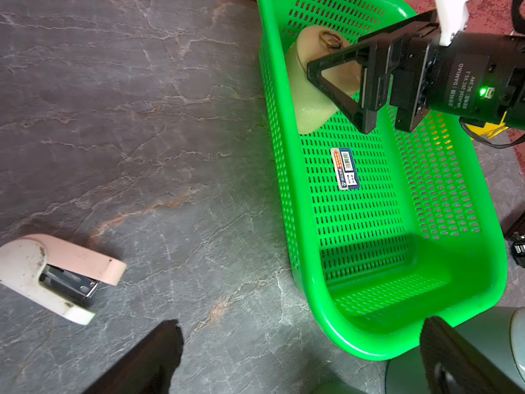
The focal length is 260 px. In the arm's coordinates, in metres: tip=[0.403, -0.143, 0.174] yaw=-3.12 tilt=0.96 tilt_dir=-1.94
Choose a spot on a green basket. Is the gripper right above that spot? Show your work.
Green basket: pixel (397, 250)
Where the gripper would land: (214, 312)
Error right in the image ≈ 0.230 m
Error up in the image ≈ 0.065 m
Image right, in the arm's axes = (cos(yaw), sin(yaw)) = (cos(-3.12), sin(-3.12)) = (-1.000, -0.022)
Image up, in the arm's axes = (-sin(yaw), cos(yaw)) = (0.022, -1.000)
Move = error right × image right + error up × image up = 0.230 × (-1.000, -0.022) + 0.065 × (0.022, -1.000) = (-0.229, -0.070) m
New position = tip + move = (0.403, -0.143) + (-0.229, -0.070) = (0.174, -0.213) m
Length of the move = √((-0.229)² + (-0.070)²) = 0.239 m
Lined up (within 0.02 m)? 0.239 ≥ 0.02, so no
